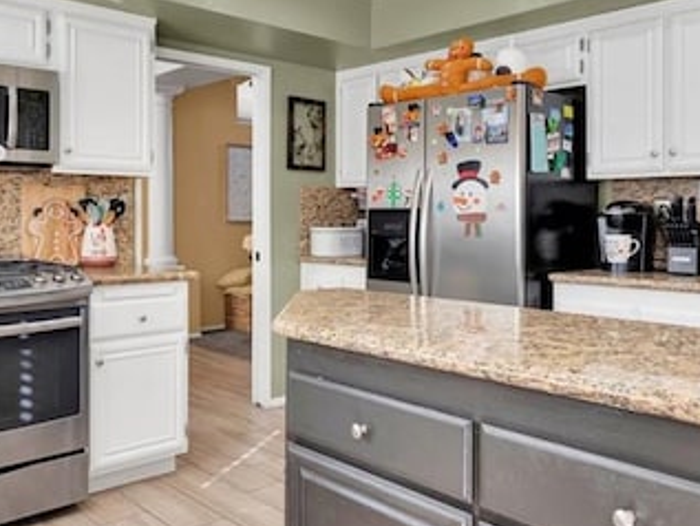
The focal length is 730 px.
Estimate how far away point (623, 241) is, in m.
3.576
